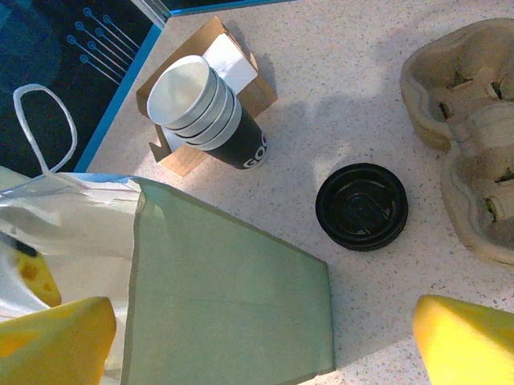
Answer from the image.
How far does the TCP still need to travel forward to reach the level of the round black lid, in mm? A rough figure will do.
230
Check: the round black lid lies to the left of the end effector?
No
